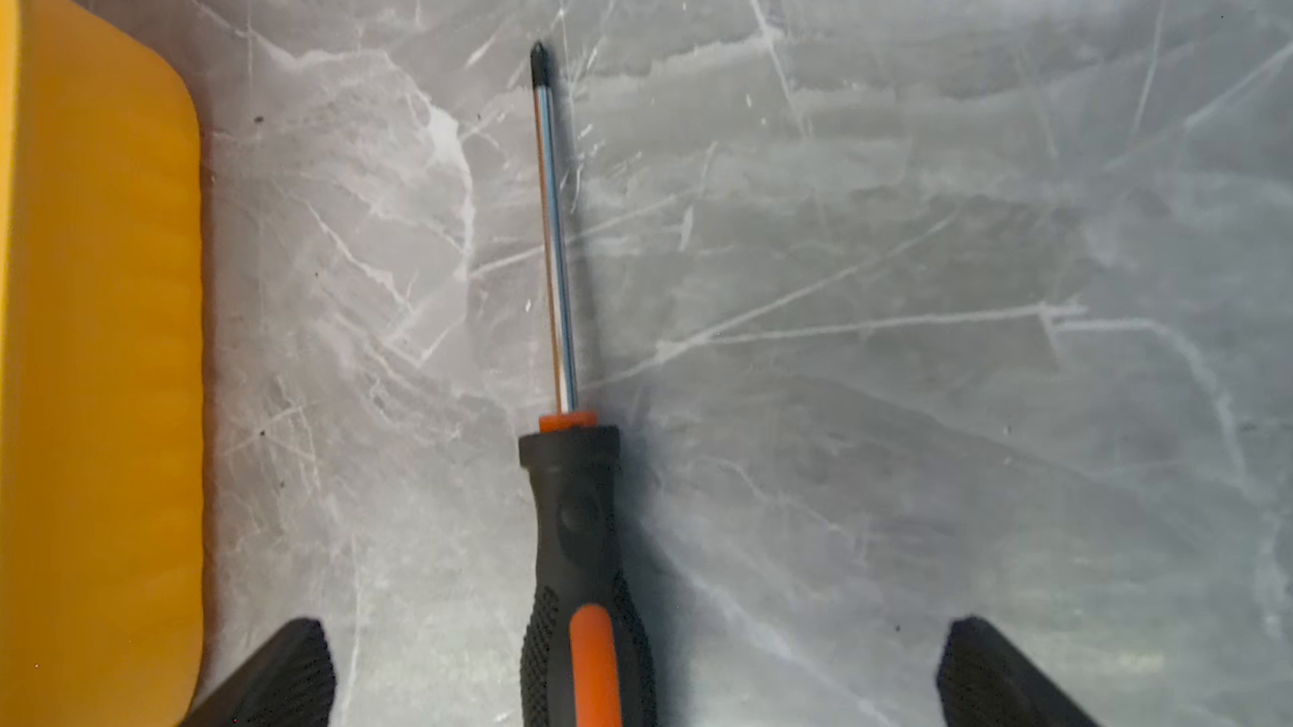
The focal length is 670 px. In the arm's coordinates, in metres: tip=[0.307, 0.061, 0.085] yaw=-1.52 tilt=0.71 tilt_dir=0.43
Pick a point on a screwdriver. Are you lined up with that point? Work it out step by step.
Screwdriver: pixel (586, 649)
Spot straight below the gripper: (734, 550)
Error right in the picture ≈ -0.028 m
Error up in the picture ≈ -0.016 m
Picture right, in the arm's axes = (cos(yaw), sin(yaw)) = (cos(-1.52), sin(-1.52)) = (0.051, -0.999)
Picture up, in the arm's axes = (-sin(yaw), cos(yaw)) = (0.999, 0.051)
Move = error right * picture right + error up * picture up = -0.028 * (0.051, -0.999) + (-0.016) * (0.999, 0.051) = (-0.017, 0.027) m
Target = tip + move = (0.307, 0.061) + (-0.017, 0.027) = (0.290, 0.088) m
Length of the move = sqrt((-0.017)^2 + 0.027^2) = 0.032 m
Lined up (within 0.02 m)? 0.032 >= 0.02, so no
